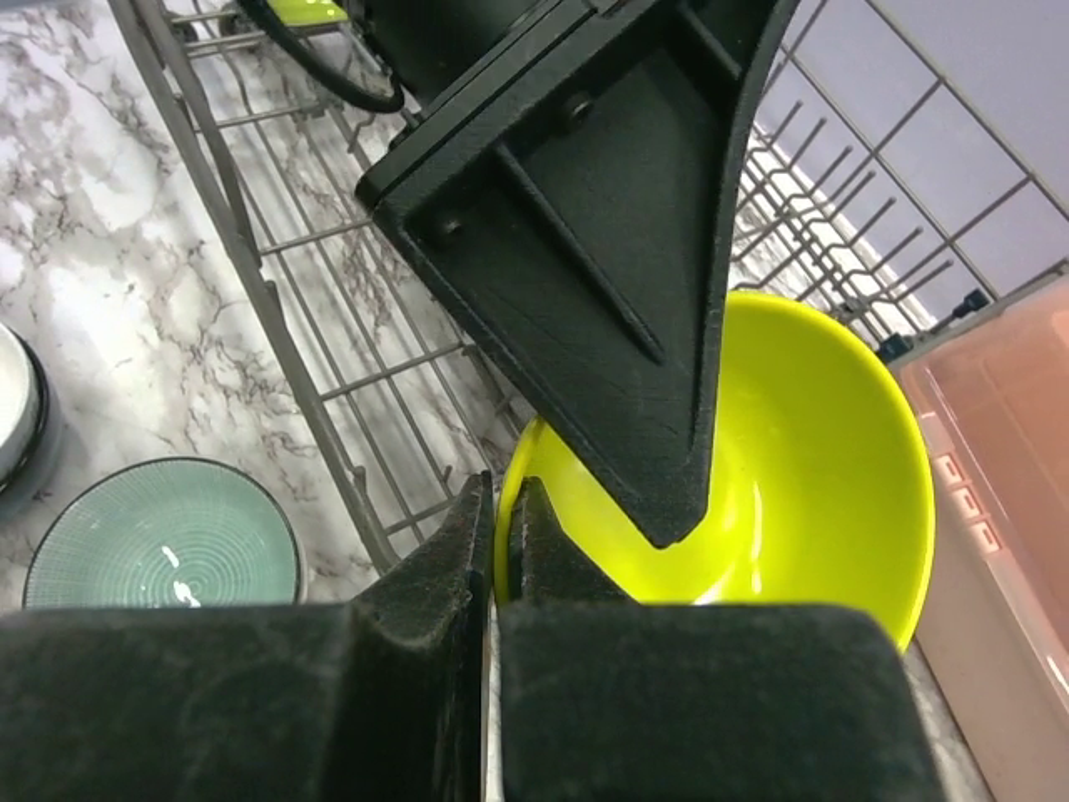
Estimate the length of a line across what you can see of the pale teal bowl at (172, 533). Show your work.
Actual span ≈ 10.3 cm
Edges: (49, 532), (291, 532)
Span in the image = 291 - 49 = 242 px
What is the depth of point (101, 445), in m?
0.371
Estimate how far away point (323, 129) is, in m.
0.503
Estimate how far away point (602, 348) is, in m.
0.119
